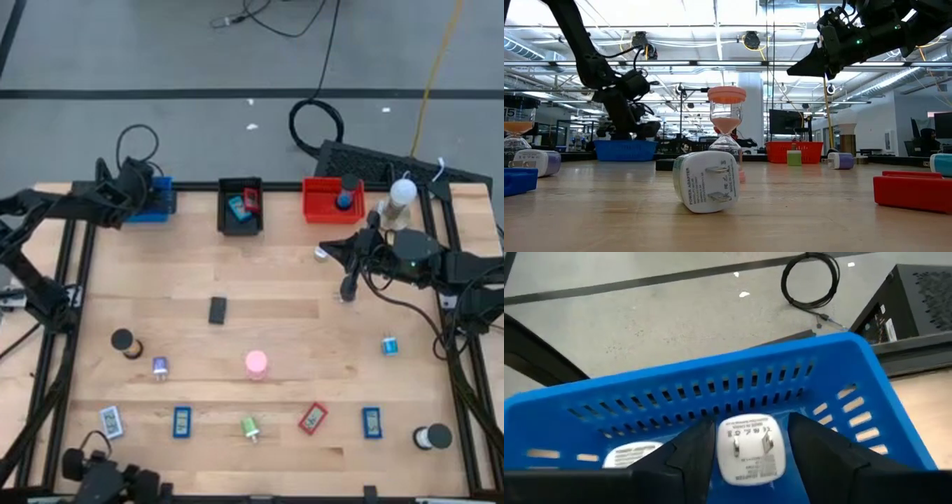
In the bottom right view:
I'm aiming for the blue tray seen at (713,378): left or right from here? Going by the photo, left.
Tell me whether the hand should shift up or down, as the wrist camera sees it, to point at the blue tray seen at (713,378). In the picture, up.
